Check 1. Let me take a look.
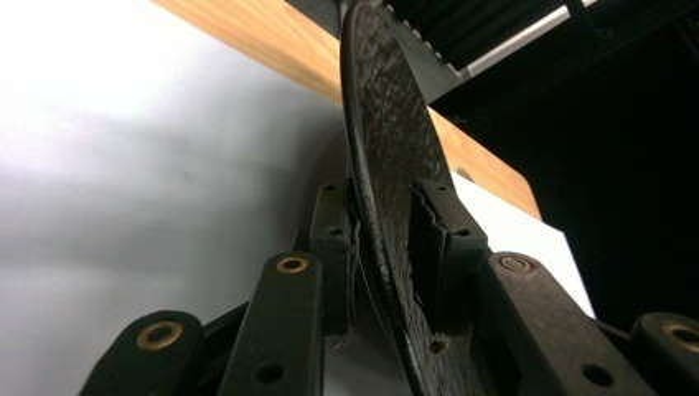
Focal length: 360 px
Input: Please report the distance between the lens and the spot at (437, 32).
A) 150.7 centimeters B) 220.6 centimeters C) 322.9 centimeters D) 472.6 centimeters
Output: B
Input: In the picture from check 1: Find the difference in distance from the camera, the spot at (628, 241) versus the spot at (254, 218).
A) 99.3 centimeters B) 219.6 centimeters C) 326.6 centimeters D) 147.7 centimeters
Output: A
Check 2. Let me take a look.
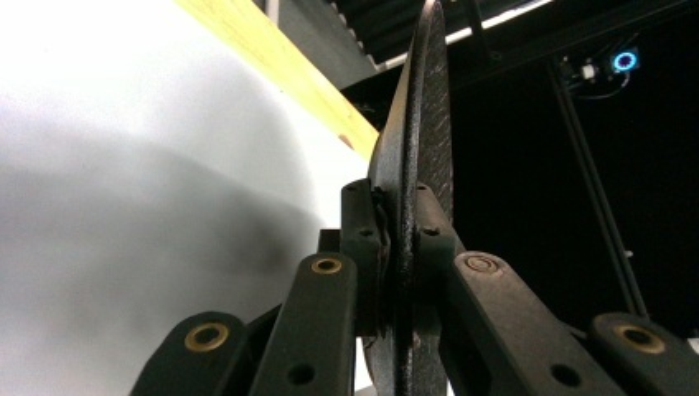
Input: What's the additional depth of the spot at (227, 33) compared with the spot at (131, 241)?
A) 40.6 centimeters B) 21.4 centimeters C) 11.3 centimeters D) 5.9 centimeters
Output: C
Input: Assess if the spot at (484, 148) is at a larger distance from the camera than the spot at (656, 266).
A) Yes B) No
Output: A
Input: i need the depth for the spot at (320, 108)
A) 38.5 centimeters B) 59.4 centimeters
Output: A
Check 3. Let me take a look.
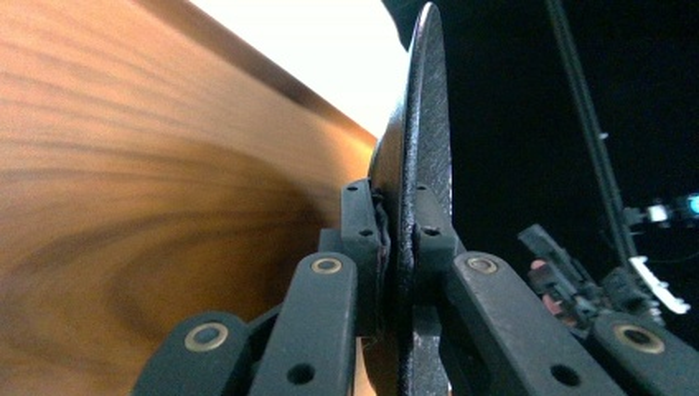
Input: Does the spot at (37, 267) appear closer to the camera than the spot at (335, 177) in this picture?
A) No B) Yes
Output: B
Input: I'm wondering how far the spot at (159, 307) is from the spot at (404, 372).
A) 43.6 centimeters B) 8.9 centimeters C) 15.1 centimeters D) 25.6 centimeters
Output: B
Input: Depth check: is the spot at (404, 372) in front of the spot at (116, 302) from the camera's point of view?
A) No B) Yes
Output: B
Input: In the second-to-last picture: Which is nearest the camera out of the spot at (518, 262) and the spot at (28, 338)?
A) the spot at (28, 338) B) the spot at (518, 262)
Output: A
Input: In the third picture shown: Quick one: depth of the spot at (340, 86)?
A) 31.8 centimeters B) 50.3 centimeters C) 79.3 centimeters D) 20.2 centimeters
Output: A
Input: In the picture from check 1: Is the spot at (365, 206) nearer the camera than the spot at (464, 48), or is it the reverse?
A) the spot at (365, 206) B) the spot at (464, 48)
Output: A
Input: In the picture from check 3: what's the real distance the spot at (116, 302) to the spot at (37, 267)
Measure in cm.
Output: 2.3 centimeters
